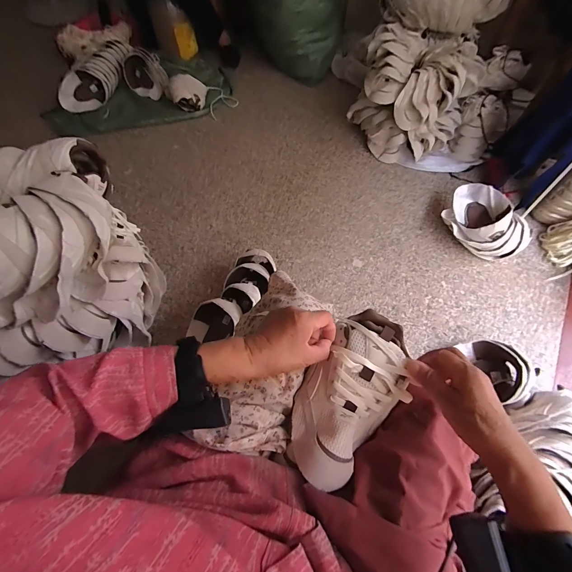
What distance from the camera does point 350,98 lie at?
4.681 ft

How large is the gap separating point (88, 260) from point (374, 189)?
0.994m

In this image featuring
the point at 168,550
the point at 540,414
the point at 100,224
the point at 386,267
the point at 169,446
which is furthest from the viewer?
the point at 386,267

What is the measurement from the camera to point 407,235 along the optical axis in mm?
1055

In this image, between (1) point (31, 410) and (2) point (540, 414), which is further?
(2) point (540, 414)

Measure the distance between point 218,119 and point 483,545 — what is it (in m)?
1.512

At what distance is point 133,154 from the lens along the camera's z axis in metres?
1.179

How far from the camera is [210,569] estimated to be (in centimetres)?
20.5

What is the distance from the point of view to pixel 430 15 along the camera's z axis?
48.71 inches

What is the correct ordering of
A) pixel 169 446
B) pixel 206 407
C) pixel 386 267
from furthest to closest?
pixel 386 267
pixel 169 446
pixel 206 407

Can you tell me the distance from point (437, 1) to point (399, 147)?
0.632 metres

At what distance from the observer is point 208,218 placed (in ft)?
3.486

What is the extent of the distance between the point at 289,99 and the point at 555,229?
4.018 feet

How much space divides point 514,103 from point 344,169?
0.884 meters

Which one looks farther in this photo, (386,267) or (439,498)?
(386,267)

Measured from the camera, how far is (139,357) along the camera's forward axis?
0.989 ft

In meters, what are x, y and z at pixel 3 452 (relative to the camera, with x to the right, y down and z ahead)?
(-0.201, 0.118, 0.211)

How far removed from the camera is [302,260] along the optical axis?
39.32 inches

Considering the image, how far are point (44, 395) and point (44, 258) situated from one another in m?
0.307

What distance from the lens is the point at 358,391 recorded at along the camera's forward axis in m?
0.368

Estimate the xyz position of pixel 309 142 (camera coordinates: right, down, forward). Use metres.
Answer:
(0.103, -0.626, 1.289)

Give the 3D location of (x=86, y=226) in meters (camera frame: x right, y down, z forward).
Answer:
(-0.343, -0.103, 0.507)

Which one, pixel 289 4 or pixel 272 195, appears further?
pixel 289 4
